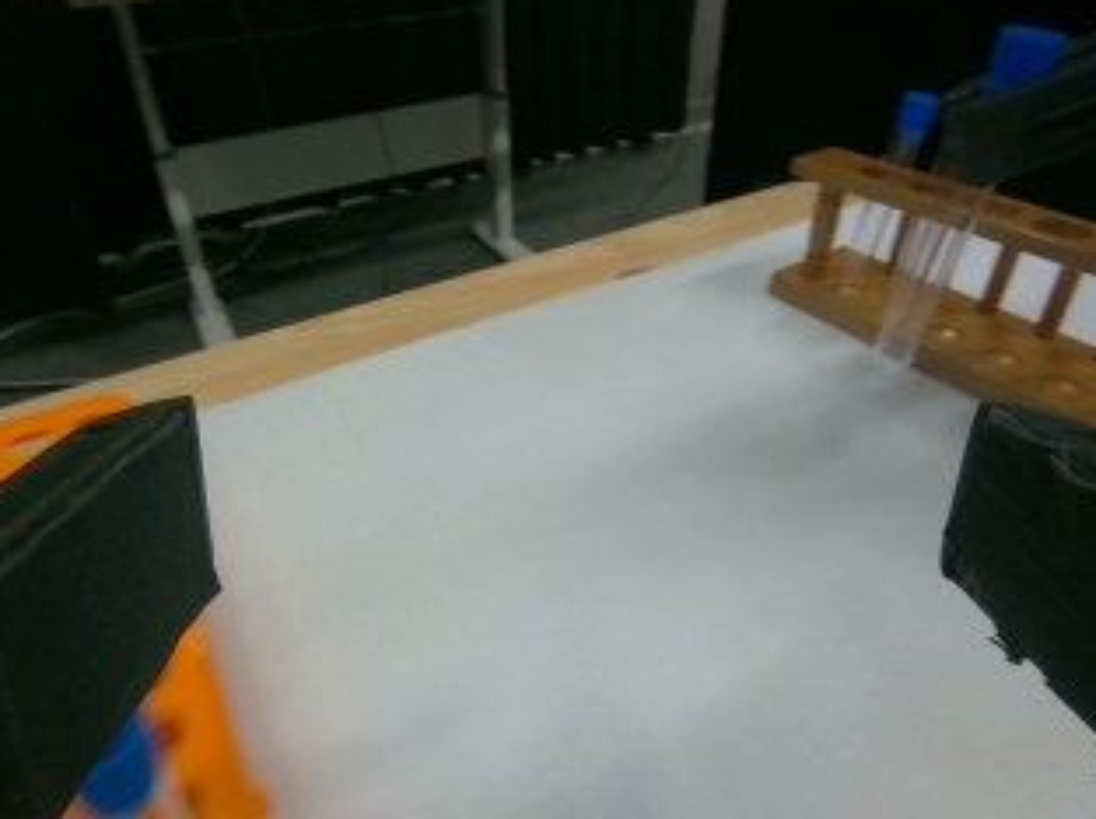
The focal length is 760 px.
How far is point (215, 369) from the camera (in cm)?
46.3
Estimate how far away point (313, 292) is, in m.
1.84
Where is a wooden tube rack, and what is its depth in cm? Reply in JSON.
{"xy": [996, 355], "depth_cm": 38.6}
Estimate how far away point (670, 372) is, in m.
0.41
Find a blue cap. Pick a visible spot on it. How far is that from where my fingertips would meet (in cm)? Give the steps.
Where the fingertips would meet: at (569, 451), depth ≈ 11.4 cm
Blue cap: at (1027, 47), depth ≈ 21.5 cm
Forward = object depth - fingertip depth = 21.5 - 11.4 = 10.1 cm
Right of the fingertips ≈ 14.0 cm
Down from the fingertips ≈ -10.8 cm
Distance = sqrt(forward^2 + right^2 + down^2) = sqrt(10.1^2 + 14.0^2 + (-10.8)^2) = 20.4 cm
